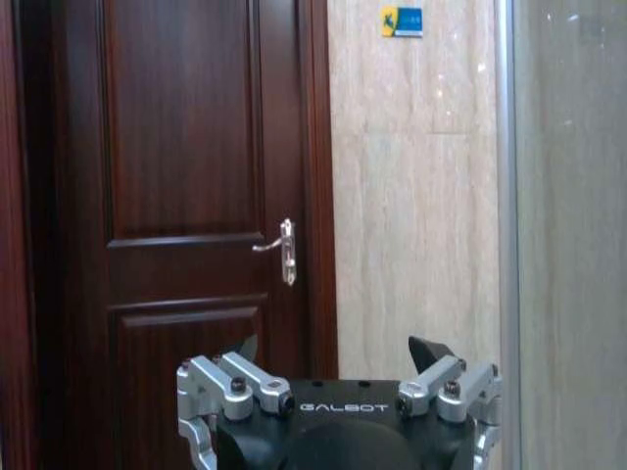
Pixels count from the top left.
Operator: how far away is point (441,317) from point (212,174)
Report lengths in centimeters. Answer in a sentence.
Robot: The Euclidean distance from point (212,174) to point (441,317) measures 73.8 centimetres.
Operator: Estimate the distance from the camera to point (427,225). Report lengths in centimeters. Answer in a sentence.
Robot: The picture puts point (427,225) at a depth of 91.5 centimetres.
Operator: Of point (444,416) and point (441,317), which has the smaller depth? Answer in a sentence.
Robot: Of point (444,416) and point (441,317), nearest the camera position is point (444,416).
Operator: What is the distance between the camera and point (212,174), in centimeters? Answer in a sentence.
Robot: Point (212,174) lies at roughly 93.3 centimetres from the camera.
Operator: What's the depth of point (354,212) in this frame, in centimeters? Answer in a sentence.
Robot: From where the picture was taken, point (354,212) is about 88.8 centimetres away.
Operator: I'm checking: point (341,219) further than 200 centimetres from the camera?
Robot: No
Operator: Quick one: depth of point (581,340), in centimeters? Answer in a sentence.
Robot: From the lens, point (581,340) is about 96.2 centimetres away.
